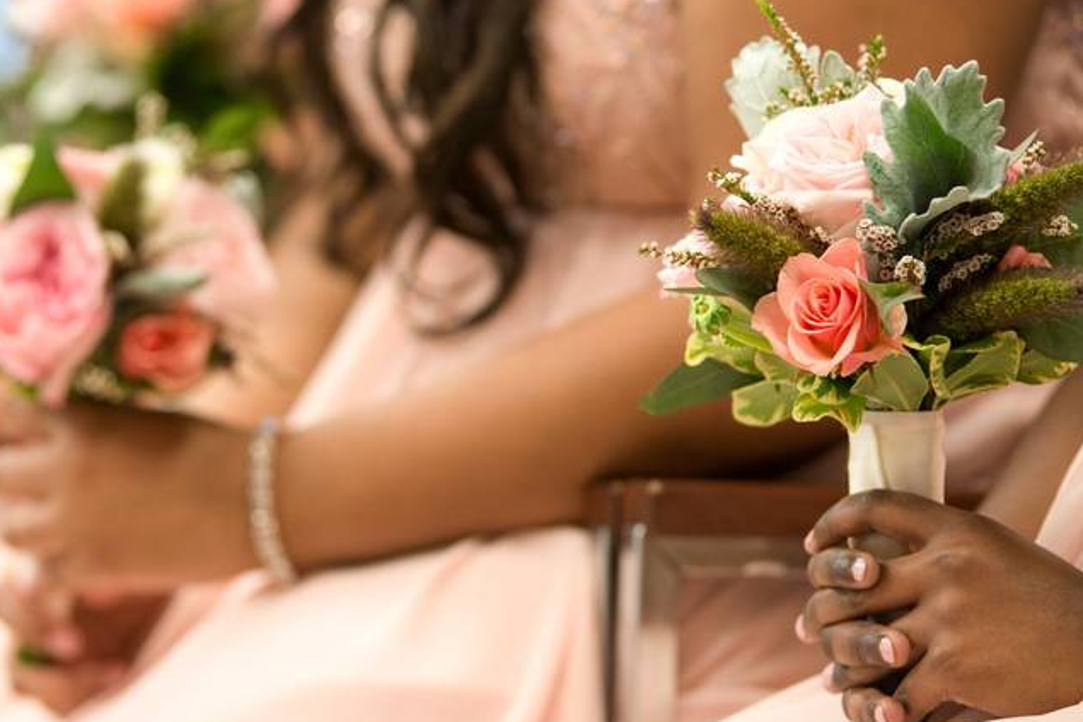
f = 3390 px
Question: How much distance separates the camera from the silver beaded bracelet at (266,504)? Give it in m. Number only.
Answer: 1.62

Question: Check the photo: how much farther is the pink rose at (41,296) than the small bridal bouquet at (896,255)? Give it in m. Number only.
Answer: 0.36

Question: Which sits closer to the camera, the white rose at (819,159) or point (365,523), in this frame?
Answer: white rose at (819,159)

